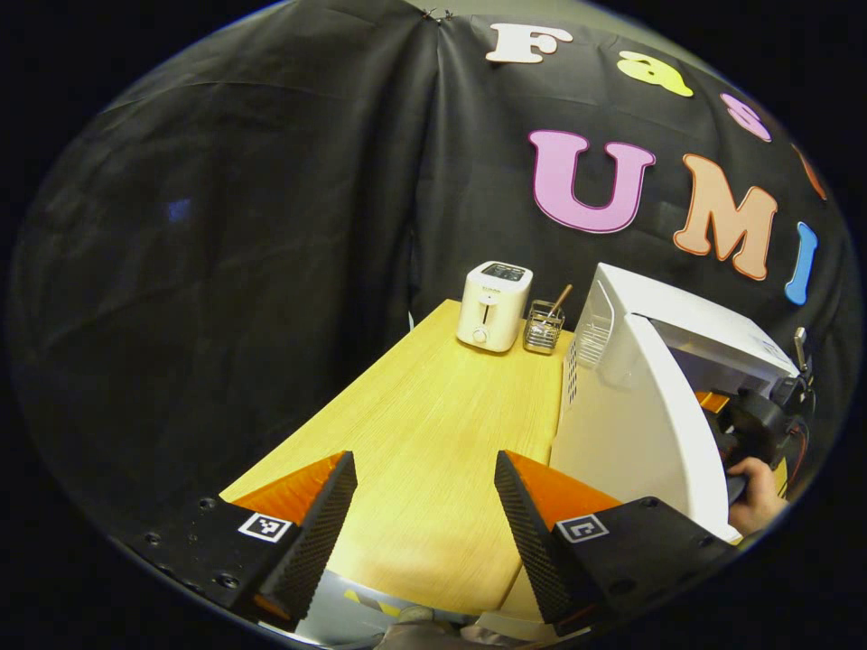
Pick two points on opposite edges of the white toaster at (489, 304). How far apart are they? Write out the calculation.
Real size ~ 12.3 cm
Endpoints: (462, 298), (522, 313)
Size in pixels = sqrt((522 - 462)**2 + (313 - 298)**2) = 62 px
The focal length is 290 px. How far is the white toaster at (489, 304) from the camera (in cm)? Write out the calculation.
Distance from the camera = focal length * real size / size in pixels = 290 * 12.3 / 62 = 57.5 cm
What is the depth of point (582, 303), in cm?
69.2
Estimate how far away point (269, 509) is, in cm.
7.1
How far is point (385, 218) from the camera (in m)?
0.68
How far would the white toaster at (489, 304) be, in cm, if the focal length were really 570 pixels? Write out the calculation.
Distance from the camera = focal length * real size / size in pixels = 570 * 12.3 / 62 = 113.1 cm
